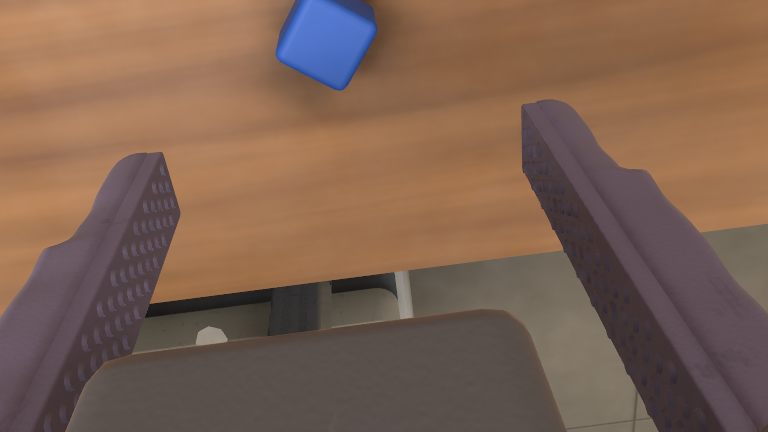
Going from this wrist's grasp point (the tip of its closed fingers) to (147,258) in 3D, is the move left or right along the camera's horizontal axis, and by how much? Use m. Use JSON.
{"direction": "left", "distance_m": 0.038}

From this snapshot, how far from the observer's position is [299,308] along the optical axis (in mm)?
768

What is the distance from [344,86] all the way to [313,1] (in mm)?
27

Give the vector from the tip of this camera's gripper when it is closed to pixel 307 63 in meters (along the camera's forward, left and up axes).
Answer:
(0.047, 0.014, 0.032)

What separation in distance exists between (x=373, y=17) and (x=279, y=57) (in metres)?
0.031

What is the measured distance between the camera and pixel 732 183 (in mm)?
273

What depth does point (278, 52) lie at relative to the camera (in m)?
0.214

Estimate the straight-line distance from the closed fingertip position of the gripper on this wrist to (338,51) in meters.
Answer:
0.058

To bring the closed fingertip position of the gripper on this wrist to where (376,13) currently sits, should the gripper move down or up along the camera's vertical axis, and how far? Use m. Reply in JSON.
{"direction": "up", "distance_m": 0.052}

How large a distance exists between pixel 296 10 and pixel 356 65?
2.4cm

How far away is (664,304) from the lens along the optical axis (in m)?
0.099

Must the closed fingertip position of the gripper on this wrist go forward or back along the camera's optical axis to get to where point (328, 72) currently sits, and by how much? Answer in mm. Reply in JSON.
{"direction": "forward", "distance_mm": 49}

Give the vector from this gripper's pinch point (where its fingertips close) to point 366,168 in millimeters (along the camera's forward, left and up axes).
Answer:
(92, -2, 4)

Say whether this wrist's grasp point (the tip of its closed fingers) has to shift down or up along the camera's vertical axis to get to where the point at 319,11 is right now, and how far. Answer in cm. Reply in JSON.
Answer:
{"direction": "up", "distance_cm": 4.5}

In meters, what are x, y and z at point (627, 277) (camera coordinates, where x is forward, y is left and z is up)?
(0.105, -0.035, -0.009)

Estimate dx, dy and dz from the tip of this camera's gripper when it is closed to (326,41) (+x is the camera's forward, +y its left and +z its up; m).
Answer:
(0.044, 0.008, 0.038)

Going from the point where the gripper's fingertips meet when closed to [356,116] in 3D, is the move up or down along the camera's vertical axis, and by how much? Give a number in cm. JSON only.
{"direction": "up", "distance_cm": 2.1}

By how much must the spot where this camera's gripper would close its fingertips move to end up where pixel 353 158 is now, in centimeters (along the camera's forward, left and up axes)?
(9.0, 0.2, 0.7)

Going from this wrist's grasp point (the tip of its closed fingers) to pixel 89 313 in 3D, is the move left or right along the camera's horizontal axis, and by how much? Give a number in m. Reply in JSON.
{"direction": "left", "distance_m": 0.037}

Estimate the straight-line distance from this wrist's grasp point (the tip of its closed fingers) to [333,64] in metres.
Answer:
0.058
